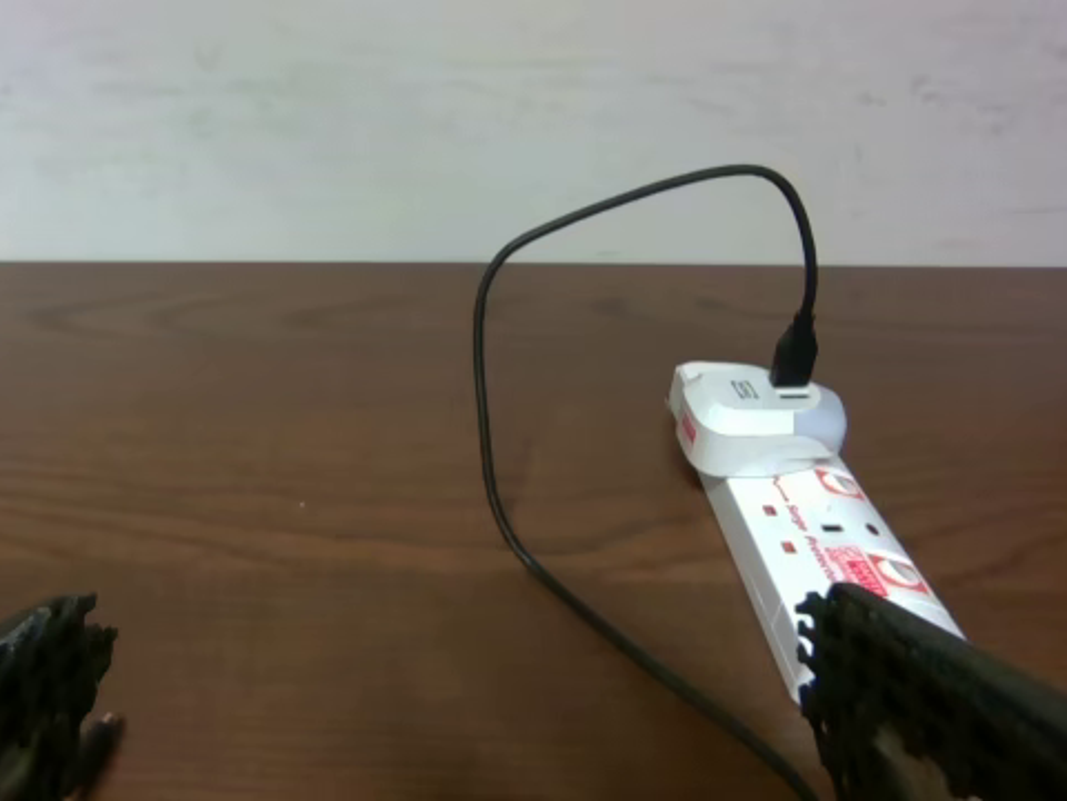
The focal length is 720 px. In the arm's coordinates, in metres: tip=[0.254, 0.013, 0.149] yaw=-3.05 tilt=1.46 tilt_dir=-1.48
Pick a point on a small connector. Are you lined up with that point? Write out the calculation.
Small connector: at (794, 354)
Where the gripper would land if it went straight down: below the image
Offset right in the image: about 0.162 m
Offset up in the image: about 0.231 m
Image right, in the arm's axes = (cos(yaw), sin(yaw)) = (cos(-3.05), sin(-3.05)) = (-0.996, -0.091)
Image up, in the arm's axes = (-sin(yaw), cos(yaw)) = (0.091, -0.996)
Move = offset right * image right + offset up * image up = 0.162 * (-0.996, -0.091) + 0.231 * (0.091, -0.996) = (-0.140, -0.245) m
New position = tip + move = (0.254, 0.013) + (-0.140, -0.245) = (0.114, -0.232) m
Distance to move = sqrt((-0.140)^2 + (-0.245)^2) = 0.282 m
Lined up (within 0.02 m)? 0.282 >= 0.02, so no
